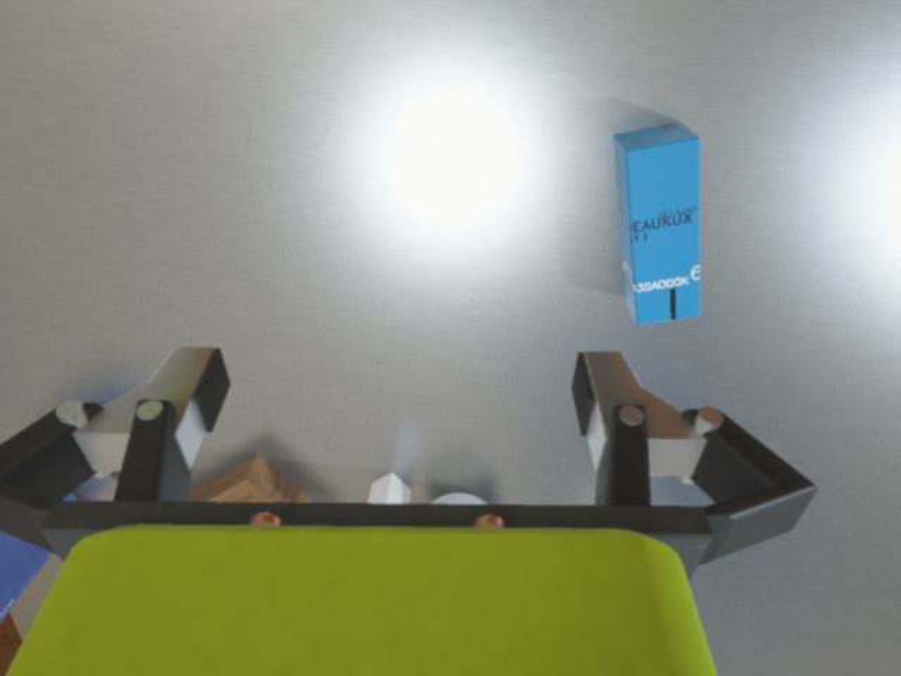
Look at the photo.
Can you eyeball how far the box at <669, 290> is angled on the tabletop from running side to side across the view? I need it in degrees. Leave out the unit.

78

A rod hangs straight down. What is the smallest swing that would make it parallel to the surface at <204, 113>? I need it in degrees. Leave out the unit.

90

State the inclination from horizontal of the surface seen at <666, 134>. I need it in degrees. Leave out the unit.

90

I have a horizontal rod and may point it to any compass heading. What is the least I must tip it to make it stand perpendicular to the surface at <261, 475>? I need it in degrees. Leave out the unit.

0

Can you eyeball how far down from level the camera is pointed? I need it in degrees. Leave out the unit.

59

